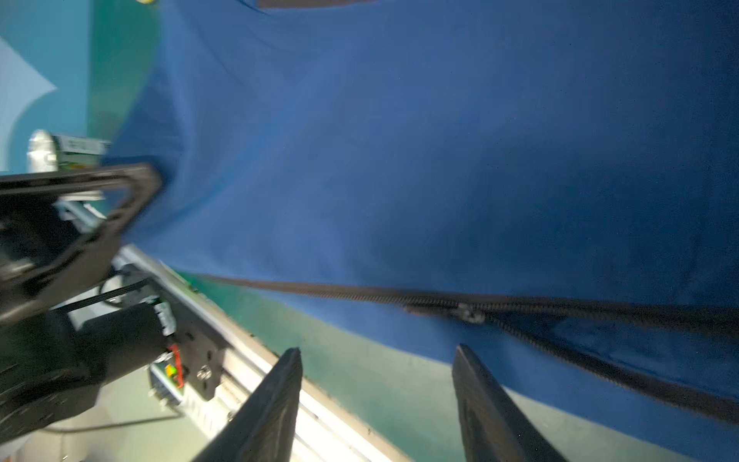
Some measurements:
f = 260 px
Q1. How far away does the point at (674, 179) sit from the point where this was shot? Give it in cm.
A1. 10.4

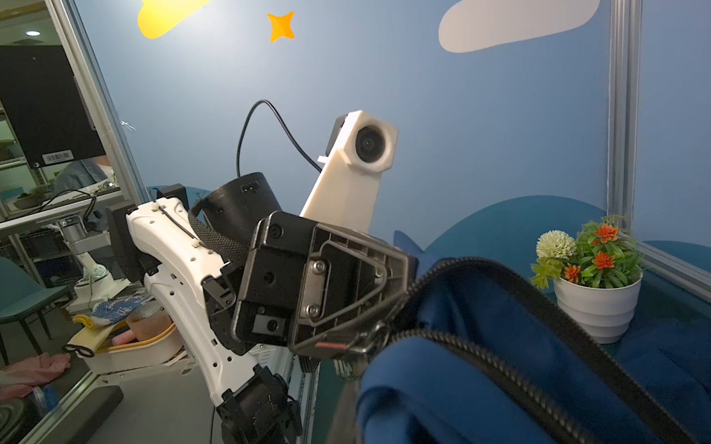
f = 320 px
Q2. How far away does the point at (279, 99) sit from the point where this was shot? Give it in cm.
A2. 66.6

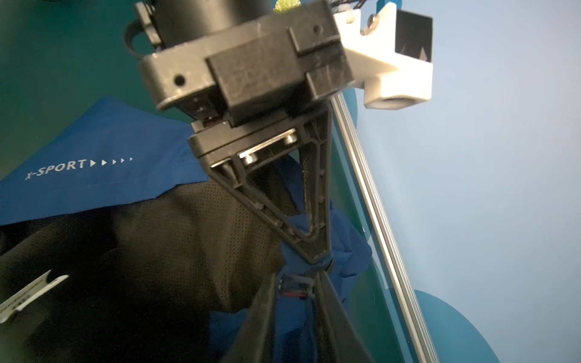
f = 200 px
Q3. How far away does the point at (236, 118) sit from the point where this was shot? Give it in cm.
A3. 7.9

